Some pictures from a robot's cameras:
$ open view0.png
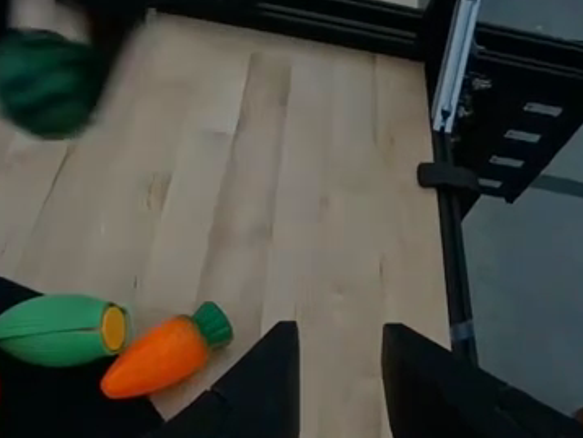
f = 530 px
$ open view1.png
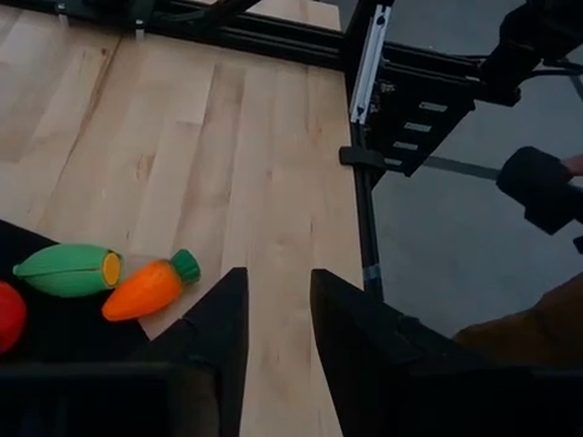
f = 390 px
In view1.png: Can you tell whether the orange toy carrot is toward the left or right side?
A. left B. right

A

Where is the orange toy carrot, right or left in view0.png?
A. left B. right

A

